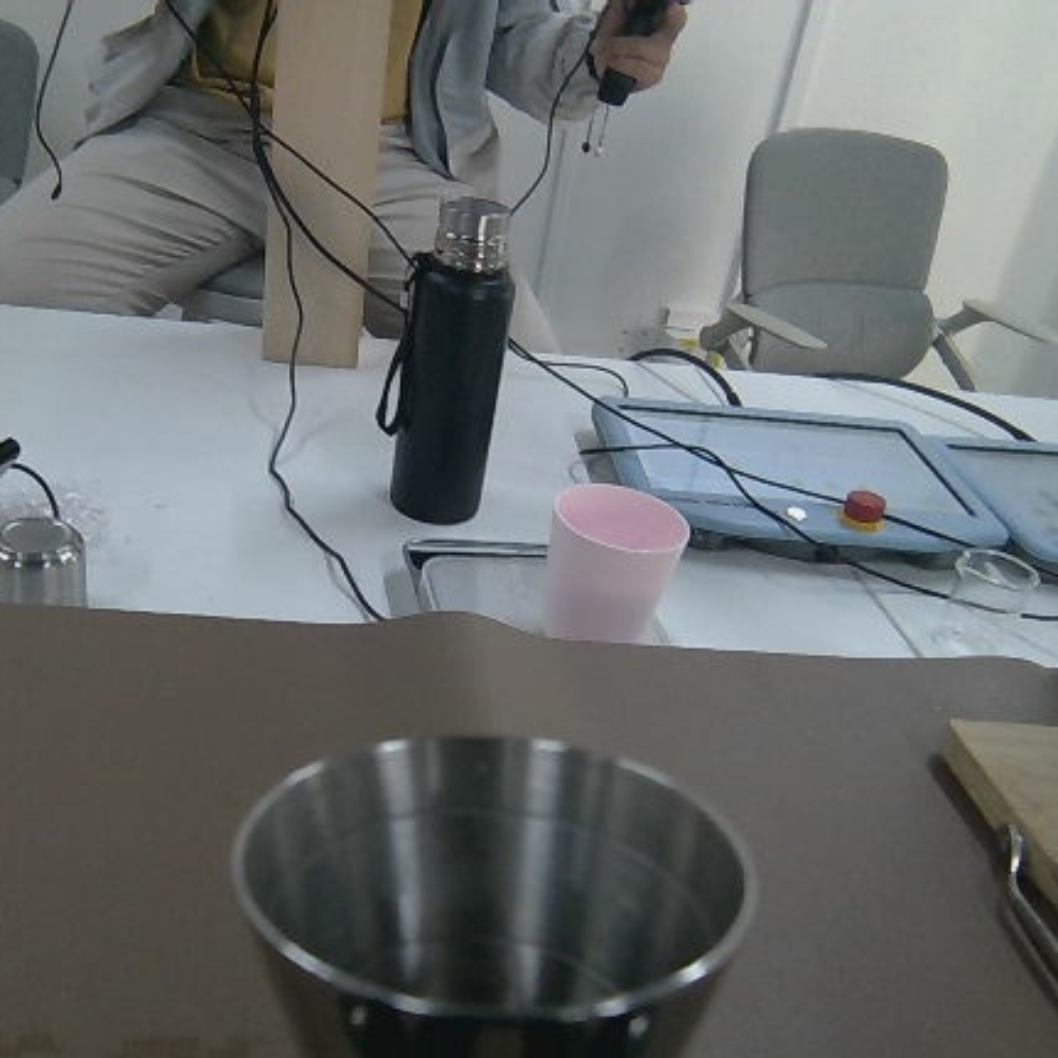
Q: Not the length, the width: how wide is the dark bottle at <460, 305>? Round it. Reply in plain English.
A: roughly 7 centimeters
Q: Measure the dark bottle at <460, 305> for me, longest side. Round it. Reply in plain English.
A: around 23 centimeters
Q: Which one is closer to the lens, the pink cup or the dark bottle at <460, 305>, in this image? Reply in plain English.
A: The pink cup is nearer the lens.
